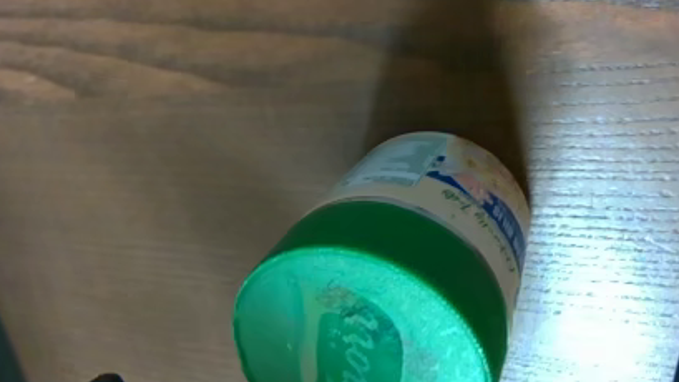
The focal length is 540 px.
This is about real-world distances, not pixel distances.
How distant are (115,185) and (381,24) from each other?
148mm

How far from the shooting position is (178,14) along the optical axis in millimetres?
205

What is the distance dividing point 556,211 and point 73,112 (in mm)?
205

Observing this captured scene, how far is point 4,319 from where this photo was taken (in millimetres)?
340

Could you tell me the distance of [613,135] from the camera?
0.16 m

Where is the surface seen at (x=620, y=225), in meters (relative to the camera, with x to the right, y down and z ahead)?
(0.092, 0.011, 0.168)

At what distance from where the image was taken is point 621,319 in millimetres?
181

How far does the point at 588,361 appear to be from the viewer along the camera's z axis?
0.19 meters

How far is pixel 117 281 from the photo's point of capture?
0.928 feet

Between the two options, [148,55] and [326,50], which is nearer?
[326,50]

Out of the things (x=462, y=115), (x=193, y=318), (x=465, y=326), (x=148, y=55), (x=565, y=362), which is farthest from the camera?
(x=193, y=318)

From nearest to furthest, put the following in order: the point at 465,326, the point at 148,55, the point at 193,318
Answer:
the point at 465,326 → the point at 148,55 → the point at 193,318

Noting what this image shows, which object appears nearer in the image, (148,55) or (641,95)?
(641,95)

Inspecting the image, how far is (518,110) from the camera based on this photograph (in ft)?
0.55

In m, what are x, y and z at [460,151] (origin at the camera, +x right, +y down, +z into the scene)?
(0.036, -0.012, 0.158)

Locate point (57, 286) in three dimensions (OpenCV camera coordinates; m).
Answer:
(-0.152, 0.052, 0.304)

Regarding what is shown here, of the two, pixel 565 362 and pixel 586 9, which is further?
pixel 565 362

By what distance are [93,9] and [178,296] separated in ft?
0.43

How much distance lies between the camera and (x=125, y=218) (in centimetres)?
26.1

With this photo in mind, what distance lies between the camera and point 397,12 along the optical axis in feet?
0.56

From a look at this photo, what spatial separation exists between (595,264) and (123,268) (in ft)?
0.72

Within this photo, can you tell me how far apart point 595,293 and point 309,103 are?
12.2 centimetres

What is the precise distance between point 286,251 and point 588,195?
10.6cm
